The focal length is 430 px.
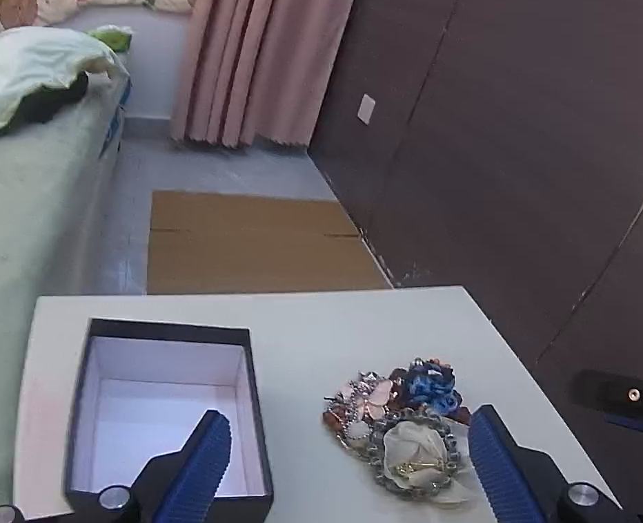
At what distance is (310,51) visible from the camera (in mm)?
1554

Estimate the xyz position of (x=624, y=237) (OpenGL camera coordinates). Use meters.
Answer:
(0.512, 0.053, -0.589)

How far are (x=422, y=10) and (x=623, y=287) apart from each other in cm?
100.9

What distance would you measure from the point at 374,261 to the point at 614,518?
1.29m

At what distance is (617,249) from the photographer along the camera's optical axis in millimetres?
602

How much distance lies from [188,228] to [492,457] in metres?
1.24

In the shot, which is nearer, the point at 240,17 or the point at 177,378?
the point at 177,378

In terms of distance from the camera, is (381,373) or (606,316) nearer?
(381,373)

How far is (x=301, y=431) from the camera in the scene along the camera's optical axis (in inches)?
11.01

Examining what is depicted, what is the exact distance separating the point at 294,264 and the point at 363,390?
0.92 meters

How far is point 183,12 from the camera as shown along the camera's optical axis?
4.566ft

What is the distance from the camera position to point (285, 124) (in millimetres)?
1745

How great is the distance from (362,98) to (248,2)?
573 mm

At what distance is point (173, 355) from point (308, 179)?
151.2 cm

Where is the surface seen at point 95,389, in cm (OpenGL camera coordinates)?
(-15.0, -8.0, -24.2)

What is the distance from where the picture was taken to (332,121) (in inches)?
66.72

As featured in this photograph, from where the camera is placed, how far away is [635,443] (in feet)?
1.71

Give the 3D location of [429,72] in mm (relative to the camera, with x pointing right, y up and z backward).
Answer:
(300, 552, -1111)

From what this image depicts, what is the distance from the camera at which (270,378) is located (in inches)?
12.28

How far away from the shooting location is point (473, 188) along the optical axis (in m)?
0.95

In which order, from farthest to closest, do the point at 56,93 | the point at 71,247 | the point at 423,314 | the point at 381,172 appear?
the point at 381,172, the point at 56,93, the point at 71,247, the point at 423,314

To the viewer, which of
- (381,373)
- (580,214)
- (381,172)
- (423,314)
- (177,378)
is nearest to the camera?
(177,378)
